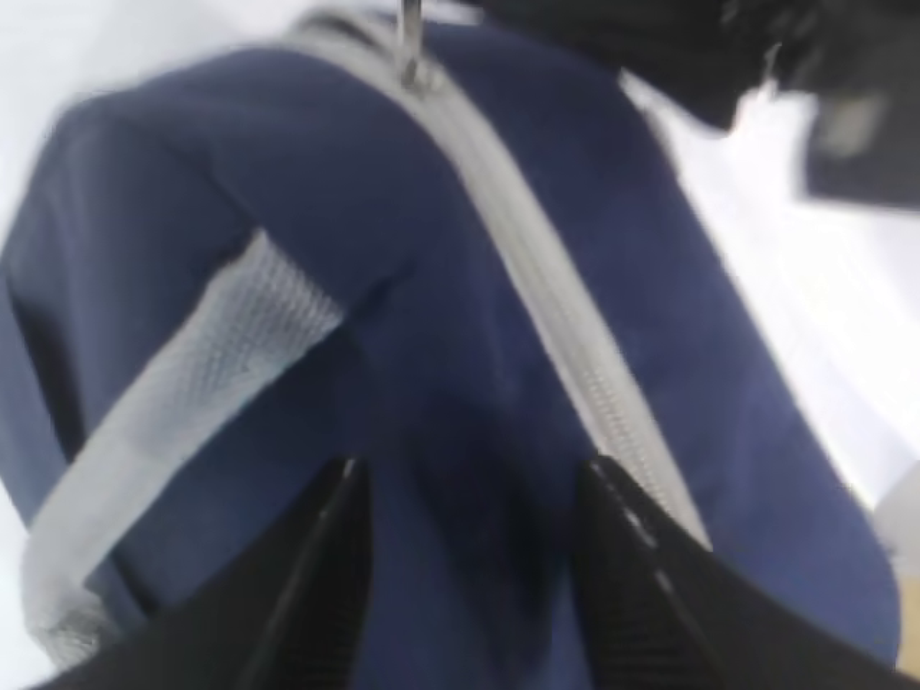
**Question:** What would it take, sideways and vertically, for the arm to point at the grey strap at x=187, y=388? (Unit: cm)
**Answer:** 4.7 left, then 2.5 up

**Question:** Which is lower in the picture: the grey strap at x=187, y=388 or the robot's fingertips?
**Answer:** the robot's fingertips

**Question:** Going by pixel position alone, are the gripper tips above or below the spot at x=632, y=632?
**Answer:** above

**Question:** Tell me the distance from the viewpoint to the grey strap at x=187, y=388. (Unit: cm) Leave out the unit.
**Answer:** 11.4

